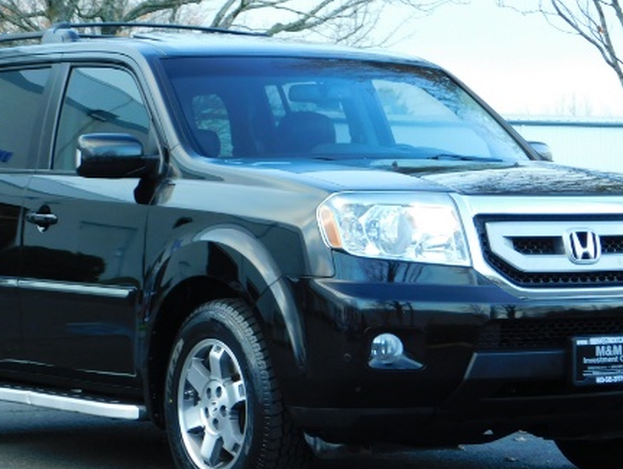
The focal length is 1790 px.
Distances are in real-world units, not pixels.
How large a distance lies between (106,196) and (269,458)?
154cm

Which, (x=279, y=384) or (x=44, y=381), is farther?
(x=44, y=381)

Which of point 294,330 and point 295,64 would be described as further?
point 295,64

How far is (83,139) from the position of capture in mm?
7221

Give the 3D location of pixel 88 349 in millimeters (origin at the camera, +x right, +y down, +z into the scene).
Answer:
(-938, 484, 7560)

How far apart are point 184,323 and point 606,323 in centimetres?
164

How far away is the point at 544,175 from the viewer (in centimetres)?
710

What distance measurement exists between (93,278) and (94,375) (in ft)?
1.39

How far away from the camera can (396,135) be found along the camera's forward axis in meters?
7.78

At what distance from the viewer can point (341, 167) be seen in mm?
6968

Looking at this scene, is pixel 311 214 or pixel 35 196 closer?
pixel 311 214

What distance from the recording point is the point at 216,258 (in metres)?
6.77

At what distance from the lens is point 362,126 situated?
772 centimetres

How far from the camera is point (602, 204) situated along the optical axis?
6.74 meters

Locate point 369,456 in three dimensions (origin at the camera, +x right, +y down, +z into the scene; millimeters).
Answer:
(278, 1067, 8623)

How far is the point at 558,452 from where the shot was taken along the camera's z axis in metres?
8.66

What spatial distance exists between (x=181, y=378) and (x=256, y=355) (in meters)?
0.55

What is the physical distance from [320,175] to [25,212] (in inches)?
71.7

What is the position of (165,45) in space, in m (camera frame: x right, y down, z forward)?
(-0.64, -0.82, 7.83)

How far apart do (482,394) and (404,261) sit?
56 cm

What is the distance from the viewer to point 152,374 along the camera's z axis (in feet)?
23.7
